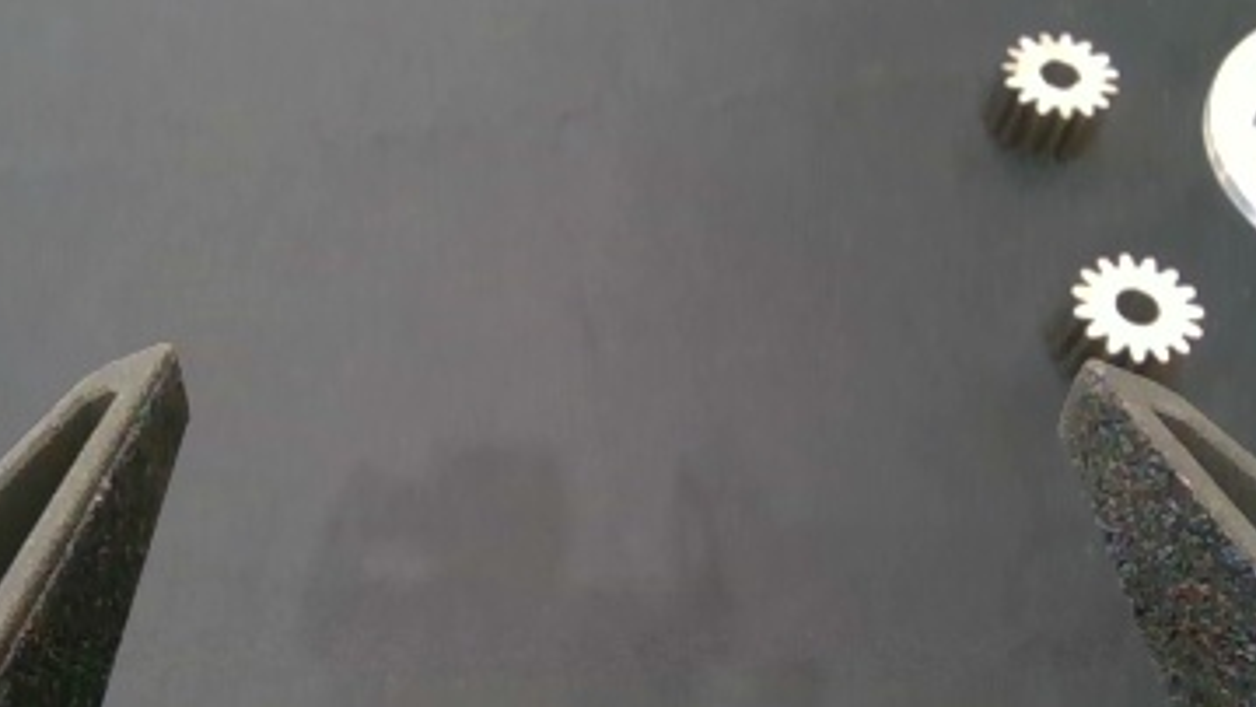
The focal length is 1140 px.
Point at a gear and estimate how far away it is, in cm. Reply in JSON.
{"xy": [1040, 113], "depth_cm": 42.0}
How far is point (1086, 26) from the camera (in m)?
0.466
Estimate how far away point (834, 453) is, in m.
0.383
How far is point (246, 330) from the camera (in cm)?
41.0
